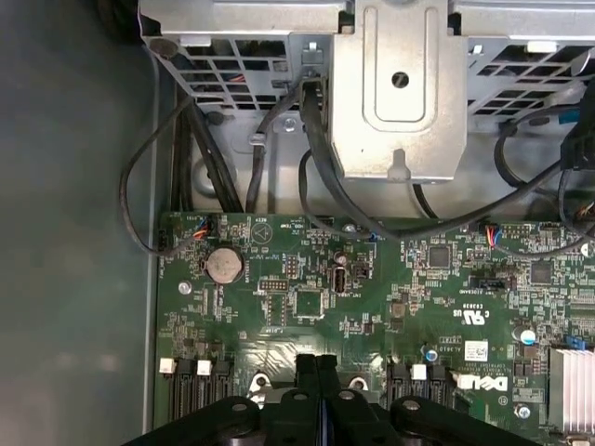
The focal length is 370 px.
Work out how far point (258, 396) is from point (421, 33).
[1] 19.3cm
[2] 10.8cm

1

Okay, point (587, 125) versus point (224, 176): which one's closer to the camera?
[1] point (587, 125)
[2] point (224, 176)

1

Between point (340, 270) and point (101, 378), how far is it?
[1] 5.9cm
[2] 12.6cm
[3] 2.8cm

2

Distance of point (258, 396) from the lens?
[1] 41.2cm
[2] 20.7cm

2

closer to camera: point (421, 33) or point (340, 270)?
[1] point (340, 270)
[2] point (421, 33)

2

